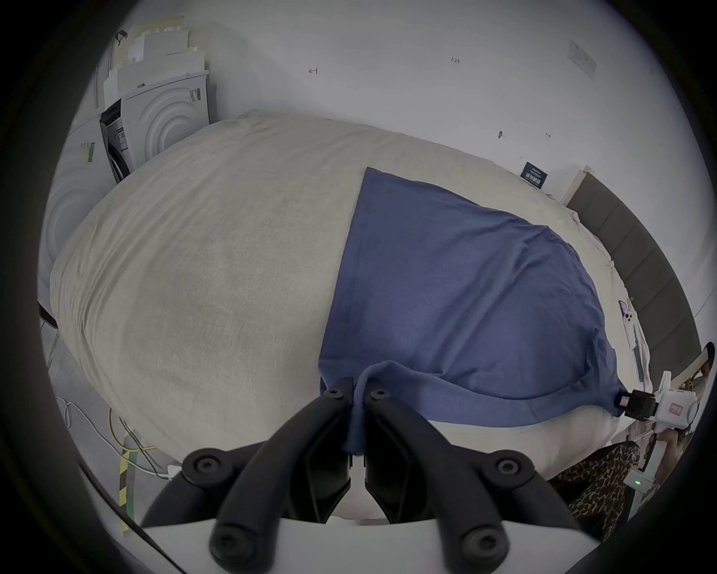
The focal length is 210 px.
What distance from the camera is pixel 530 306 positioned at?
0.259 metres

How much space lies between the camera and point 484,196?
46.9 cm

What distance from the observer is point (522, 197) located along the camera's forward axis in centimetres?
57.9

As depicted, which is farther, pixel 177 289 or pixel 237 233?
pixel 237 233

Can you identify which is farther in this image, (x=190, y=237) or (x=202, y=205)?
(x=202, y=205)

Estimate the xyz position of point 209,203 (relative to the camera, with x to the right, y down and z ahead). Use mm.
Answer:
(-258, -145, 287)

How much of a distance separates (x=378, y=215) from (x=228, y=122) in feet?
3.285

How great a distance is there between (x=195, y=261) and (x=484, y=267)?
0.408m

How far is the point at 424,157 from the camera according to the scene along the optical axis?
0.559 meters

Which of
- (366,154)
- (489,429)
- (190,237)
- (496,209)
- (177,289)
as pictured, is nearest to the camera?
(489,429)

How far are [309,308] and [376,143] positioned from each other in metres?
0.609

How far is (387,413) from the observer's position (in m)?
0.074

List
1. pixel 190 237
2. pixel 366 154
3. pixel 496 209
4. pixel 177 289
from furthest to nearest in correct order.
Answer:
pixel 366 154
pixel 496 209
pixel 190 237
pixel 177 289

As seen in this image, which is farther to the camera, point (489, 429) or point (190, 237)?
point (190, 237)

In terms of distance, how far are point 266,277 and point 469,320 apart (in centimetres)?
23.9

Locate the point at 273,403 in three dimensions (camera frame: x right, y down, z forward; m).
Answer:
(-0.072, 0.097, 0.152)

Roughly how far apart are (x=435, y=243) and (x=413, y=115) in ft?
3.041

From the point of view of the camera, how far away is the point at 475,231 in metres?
0.338

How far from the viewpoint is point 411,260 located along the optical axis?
26.8 centimetres

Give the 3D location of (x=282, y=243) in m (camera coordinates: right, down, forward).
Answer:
(-0.098, -0.057, 0.255)

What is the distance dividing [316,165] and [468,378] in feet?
1.510

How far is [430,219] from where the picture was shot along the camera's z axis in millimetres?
333

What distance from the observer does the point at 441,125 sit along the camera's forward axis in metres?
0.793
